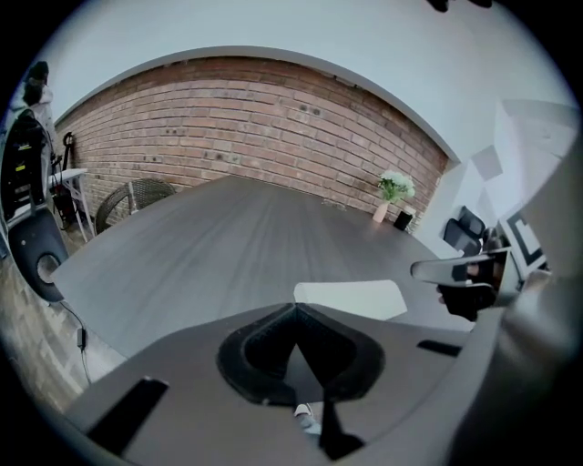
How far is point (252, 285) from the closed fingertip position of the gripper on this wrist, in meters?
0.084

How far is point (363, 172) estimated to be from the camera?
2.385ft

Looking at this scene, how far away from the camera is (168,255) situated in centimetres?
15.7

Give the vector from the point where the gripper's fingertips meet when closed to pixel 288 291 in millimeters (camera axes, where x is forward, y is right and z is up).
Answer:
(65, -15, -24)

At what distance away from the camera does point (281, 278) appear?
0.632 ft

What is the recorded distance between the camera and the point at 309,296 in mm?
150

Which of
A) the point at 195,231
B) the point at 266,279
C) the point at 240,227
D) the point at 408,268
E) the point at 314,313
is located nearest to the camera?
the point at 314,313

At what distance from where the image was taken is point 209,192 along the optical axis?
395 millimetres

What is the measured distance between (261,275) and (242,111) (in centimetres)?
81.5

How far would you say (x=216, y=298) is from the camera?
0.441 feet

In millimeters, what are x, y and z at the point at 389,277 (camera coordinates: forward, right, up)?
(266, 215, -99)

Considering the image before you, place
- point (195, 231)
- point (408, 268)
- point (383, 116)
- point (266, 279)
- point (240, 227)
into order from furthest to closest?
point (383, 116) → point (408, 268) → point (240, 227) → point (195, 231) → point (266, 279)

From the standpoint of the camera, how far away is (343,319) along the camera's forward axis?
0.244ft

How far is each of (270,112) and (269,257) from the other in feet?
2.451

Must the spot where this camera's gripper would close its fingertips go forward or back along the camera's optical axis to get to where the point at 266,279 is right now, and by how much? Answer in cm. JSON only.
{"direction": "forward", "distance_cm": 7.2}

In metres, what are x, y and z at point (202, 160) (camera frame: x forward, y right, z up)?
(0.657, -0.525, 0.420)

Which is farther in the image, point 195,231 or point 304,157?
point 304,157

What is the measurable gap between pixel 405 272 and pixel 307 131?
748mm

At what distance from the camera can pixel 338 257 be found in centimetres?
28.2

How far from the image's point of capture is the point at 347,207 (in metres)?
0.760

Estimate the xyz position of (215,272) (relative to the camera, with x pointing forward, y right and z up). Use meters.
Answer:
(0.164, -0.103, -0.052)

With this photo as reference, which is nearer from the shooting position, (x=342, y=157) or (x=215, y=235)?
(x=215, y=235)

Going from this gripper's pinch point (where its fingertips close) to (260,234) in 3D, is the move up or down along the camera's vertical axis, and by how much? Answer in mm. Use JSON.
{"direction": "up", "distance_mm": 51}

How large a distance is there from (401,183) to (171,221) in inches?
33.08

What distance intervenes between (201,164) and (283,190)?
520mm

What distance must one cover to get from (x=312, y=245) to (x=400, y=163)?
886 mm
